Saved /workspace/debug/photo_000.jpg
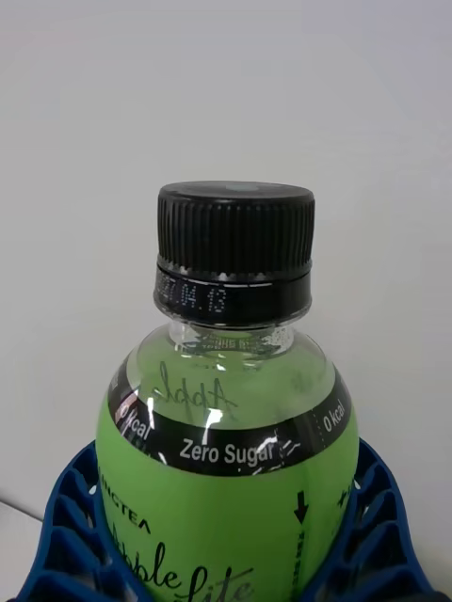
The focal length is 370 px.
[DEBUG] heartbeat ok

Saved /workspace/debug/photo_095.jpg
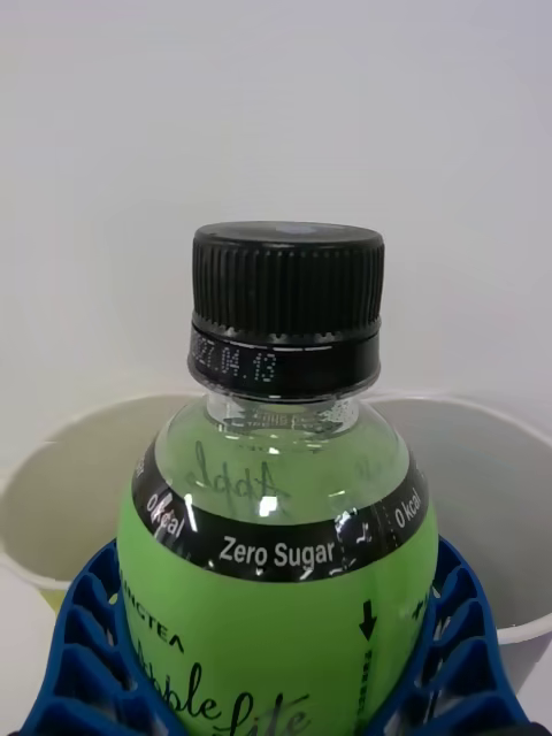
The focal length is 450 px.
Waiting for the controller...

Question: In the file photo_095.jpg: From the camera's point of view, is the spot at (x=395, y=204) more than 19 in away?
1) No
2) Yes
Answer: 1

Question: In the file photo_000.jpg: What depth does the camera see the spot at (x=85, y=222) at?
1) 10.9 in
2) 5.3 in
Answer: 1

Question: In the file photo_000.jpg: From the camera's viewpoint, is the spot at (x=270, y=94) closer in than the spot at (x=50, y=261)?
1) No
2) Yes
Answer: 2

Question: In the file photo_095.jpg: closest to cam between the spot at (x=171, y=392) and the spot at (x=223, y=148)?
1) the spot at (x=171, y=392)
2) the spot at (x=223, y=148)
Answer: 2

